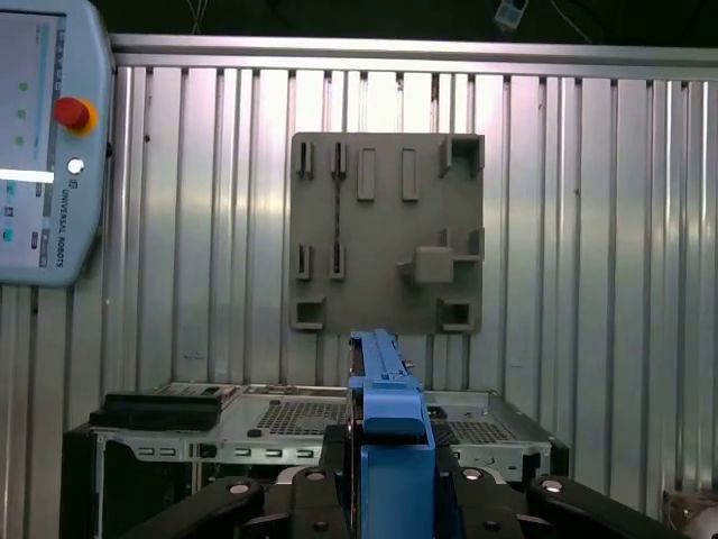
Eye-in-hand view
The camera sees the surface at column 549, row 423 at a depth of 486 mm.
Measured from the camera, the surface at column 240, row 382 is 488 mm away.
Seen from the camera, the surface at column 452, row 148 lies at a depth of 470 mm.
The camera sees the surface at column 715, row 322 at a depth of 488 mm.
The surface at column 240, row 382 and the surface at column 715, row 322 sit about 529 mm from each other.
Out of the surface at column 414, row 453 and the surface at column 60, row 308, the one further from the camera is the surface at column 60, row 308.
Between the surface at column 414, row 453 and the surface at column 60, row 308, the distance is 502 mm.
